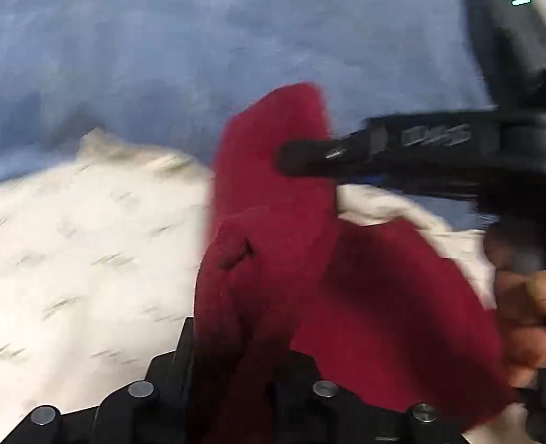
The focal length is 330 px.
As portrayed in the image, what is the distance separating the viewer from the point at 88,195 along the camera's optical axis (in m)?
0.244

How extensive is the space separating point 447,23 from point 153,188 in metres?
0.511

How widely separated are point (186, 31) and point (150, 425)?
0.338 meters

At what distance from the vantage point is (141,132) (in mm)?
304

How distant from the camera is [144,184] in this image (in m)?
0.286

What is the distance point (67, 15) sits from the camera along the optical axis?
23.4cm

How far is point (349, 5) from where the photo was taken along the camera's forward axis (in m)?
0.341

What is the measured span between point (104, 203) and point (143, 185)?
0.154ft

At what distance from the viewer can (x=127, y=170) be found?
28.9 centimetres

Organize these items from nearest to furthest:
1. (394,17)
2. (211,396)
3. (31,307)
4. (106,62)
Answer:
(211,396), (31,307), (106,62), (394,17)

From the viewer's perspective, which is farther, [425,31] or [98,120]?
[425,31]

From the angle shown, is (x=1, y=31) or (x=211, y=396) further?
(x=1, y=31)

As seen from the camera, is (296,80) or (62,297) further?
(296,80)

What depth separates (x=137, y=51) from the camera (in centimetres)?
27.6

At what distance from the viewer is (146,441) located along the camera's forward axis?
60mm

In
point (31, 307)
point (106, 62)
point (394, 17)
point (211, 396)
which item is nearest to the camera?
point (211, 396)

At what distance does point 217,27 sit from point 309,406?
0.342 m

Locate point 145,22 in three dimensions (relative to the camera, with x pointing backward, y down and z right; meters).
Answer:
(-0.270, -0.206, -0.122)

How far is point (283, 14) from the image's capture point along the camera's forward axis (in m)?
0.318

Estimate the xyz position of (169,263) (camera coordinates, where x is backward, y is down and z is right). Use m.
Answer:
(-0.226, 0.029, -0.074)

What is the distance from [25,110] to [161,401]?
32.5cm

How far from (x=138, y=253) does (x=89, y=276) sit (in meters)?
0.043

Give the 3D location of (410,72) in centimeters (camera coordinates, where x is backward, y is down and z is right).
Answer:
(-40.0, -21.0, 20.1)
